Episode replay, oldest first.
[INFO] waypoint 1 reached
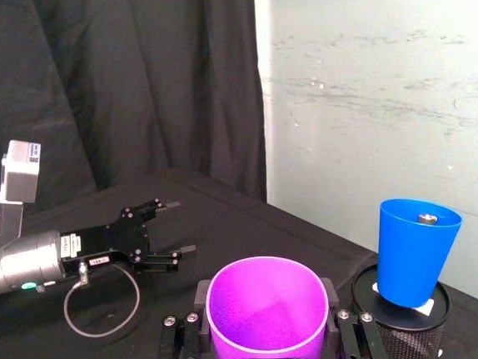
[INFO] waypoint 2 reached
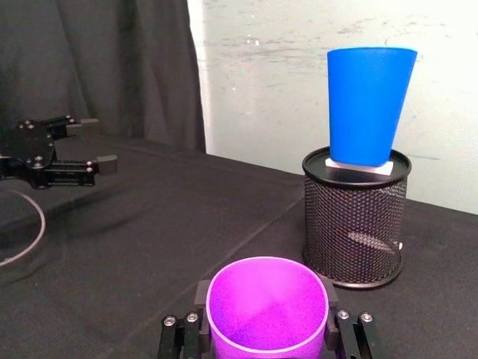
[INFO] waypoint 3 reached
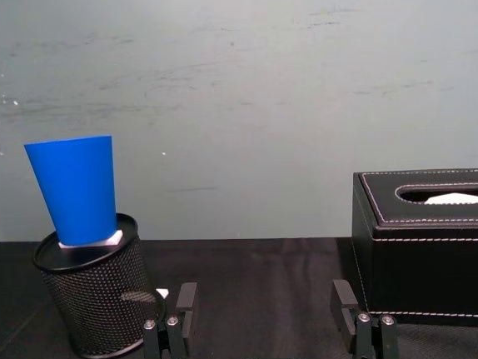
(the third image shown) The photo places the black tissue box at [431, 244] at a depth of 25 centimeters.
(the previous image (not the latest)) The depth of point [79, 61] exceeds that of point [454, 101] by 15 centimeters.
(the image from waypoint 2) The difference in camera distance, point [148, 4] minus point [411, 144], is 14 centimeters.
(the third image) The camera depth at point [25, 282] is 40 centimeters.
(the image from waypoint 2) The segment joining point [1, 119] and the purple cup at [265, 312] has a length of 73 centimeters.
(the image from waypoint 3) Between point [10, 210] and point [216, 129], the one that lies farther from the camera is point [10, 210].
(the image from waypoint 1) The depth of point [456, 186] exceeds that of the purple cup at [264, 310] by 49 centimeters.
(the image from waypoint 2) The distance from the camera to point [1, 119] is 67 centimeters.
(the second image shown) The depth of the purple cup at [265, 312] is 17 centimeters.
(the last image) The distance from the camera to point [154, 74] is 67 centimeters.
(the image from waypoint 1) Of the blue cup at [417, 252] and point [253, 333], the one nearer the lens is point [253, 333].
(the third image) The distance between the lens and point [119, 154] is 74 centimeters.
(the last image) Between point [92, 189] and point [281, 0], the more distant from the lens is point [281, 0].
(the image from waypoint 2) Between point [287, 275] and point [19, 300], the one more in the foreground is point [287, 275].
